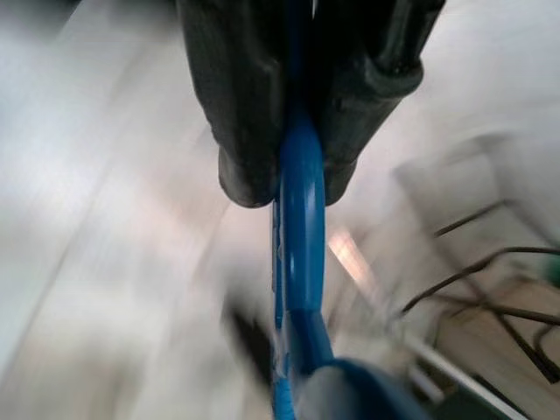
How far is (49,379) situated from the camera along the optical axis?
0.826 meters

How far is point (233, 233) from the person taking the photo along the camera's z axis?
2.872 feet

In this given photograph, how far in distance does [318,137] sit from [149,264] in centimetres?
81.8

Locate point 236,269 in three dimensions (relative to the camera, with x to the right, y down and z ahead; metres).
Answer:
(-0.117, 0.146, 0.926)

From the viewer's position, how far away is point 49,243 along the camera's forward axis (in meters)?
0.701

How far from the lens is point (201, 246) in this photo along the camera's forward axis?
0.851 m

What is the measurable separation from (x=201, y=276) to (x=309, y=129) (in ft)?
2.833

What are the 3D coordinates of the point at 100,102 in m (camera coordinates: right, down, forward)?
(-0.337, -0.209, 0.644)

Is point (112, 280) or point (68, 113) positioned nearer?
point (68, 113)

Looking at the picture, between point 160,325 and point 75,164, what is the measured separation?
0.450m

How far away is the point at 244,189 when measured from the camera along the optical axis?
0.271 ft

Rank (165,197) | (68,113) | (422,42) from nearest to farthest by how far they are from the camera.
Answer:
1. (422,42)
2. (68,113)
3. (165,197)

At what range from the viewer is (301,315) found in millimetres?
70

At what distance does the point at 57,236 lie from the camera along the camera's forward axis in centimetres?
70.2

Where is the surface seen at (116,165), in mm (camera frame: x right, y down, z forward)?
(-331, -99, 699)

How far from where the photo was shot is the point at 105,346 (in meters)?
0.850

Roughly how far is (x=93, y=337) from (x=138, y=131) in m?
0.509

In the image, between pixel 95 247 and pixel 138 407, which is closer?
pixel 95 247

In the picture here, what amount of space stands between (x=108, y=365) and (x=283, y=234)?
3.253 feet

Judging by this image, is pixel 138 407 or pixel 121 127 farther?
pixel 138 407

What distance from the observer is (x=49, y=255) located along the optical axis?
70.9 centimetres

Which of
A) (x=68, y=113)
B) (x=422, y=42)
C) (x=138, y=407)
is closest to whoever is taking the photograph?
(x=422, y=42)
